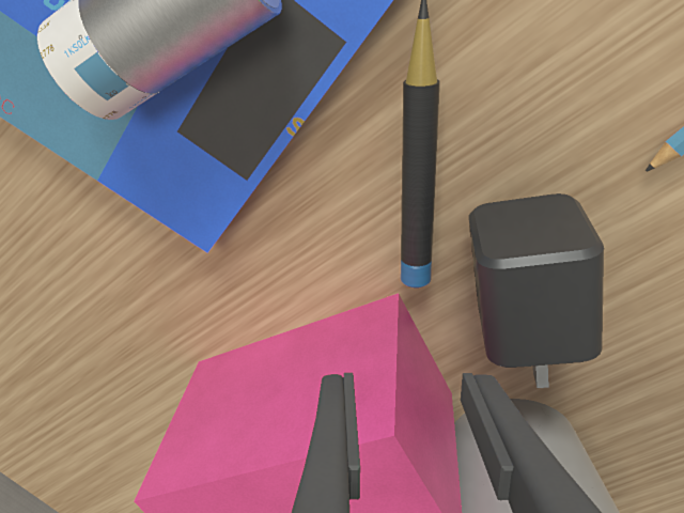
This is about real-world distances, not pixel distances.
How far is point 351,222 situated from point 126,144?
0.087 m

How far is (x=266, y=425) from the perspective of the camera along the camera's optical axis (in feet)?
0.680

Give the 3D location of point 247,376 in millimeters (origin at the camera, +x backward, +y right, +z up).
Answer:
(-240, -39, -50)

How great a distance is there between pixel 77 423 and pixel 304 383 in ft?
0.514

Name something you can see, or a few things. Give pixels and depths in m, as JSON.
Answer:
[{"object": "charger", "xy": [538, 282], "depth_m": 0.180}, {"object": "marker", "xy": [419, 156], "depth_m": 0.196}, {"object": "battery", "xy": [139, 45], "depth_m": 0.152}, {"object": "block", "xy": [271, 415], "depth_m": 0.211}]

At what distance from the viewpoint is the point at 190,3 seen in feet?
0.475

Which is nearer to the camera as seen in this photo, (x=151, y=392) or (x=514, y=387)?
(x=514, y=387)

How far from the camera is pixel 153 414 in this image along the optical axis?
29.3 cm

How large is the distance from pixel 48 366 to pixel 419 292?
18.6 cm

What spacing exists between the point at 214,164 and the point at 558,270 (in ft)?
0.388

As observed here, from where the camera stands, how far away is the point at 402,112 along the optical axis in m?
0.201

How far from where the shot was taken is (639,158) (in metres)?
0.202

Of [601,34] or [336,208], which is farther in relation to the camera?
[336,208]

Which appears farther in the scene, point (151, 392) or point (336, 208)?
point (151, 392)

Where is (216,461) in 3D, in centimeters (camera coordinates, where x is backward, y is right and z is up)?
(-20.4, -4.4, -7.2)

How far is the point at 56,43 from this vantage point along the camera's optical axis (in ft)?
0.509

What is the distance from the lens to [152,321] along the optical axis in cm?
26.1

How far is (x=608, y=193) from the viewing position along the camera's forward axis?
0.686ft
